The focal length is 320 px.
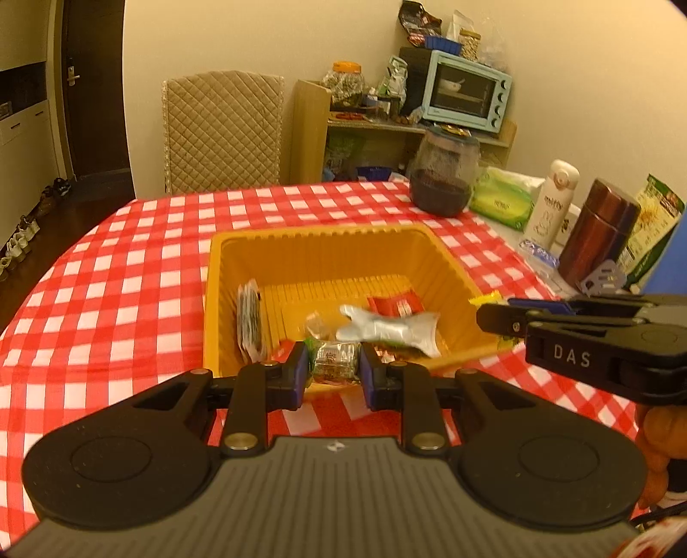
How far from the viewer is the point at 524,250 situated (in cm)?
49.4

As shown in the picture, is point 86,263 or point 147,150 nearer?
point 86,263

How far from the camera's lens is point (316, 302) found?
0.38m

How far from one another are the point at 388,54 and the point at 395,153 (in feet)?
1.64

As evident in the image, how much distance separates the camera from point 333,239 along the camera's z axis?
38.5 centimetres

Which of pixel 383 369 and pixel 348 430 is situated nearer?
pixel 383 369

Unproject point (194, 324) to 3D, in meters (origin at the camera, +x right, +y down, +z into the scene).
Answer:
(-0.152, 0.058, 0.321)

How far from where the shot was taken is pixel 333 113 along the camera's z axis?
1030mm

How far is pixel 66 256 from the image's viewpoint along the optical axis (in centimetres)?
37.1

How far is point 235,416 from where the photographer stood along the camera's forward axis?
69 mm

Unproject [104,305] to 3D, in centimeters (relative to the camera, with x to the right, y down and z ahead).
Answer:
(-28.2, 4.2, 31.8)

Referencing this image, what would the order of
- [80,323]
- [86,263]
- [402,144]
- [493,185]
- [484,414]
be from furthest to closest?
[402,144] → [493,185] → [86,263] → [80,323] → [484,414]

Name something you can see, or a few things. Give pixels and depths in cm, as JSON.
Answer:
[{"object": "silver pouch", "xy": [389, 329], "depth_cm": 31.9}, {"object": "small green-ended wrapped candy", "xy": [335, 363], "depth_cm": 13.8}, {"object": "orange plastic tray", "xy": [326, 245], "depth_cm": 38.6}, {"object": "brown flask", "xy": [599, 238], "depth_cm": 41.4}]

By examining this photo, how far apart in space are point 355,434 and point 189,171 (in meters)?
1.06

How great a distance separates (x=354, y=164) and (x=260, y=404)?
147.7cm

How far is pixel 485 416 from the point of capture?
65mm

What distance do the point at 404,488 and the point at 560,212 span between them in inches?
24.50

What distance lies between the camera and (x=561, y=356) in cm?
10.9
